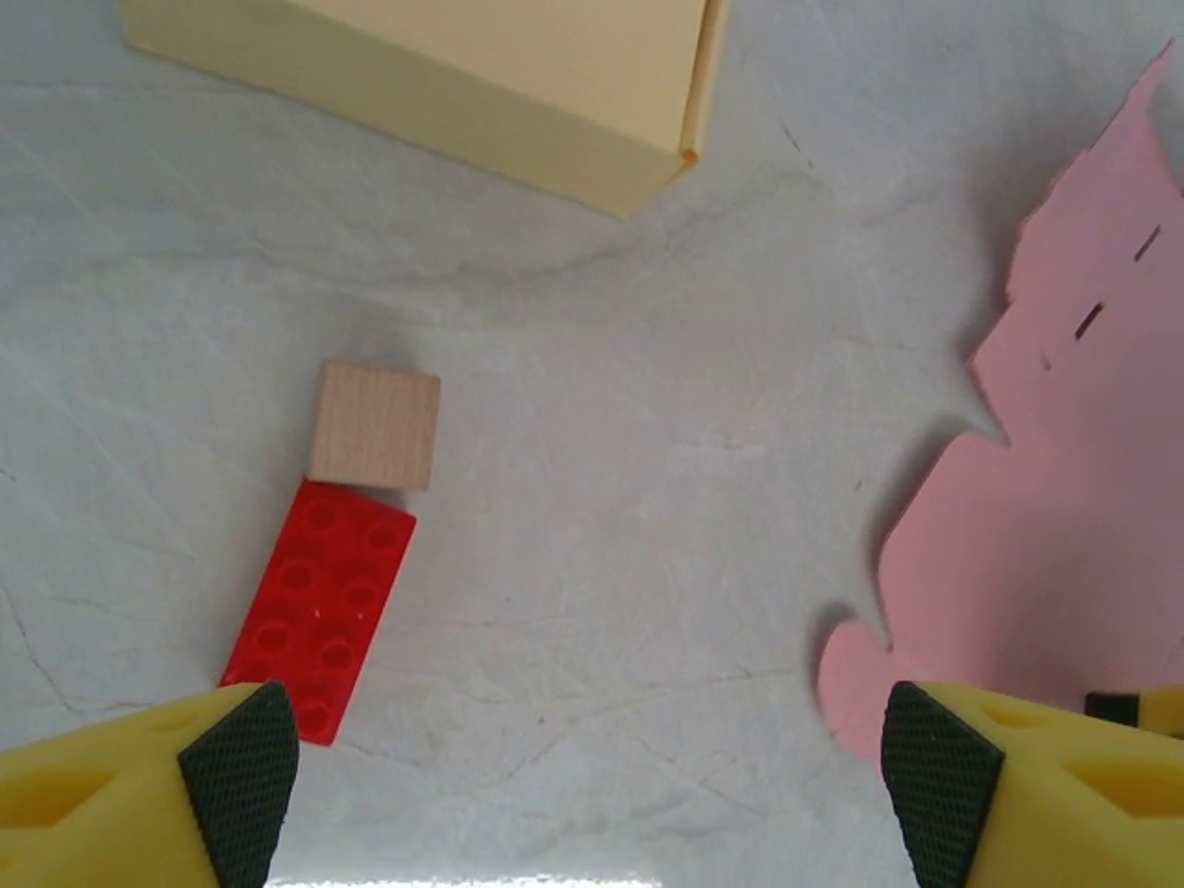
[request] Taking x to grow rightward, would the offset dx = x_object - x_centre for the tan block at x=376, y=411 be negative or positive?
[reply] negative
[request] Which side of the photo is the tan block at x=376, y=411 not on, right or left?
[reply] right
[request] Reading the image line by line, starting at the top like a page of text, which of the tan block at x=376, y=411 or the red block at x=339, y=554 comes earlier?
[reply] the tan block
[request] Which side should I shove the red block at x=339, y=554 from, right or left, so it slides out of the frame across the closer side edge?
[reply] right
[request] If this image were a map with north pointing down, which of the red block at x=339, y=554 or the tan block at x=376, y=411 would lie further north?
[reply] the red block
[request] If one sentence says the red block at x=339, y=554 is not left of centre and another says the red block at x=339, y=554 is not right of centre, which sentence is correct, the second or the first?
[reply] the second
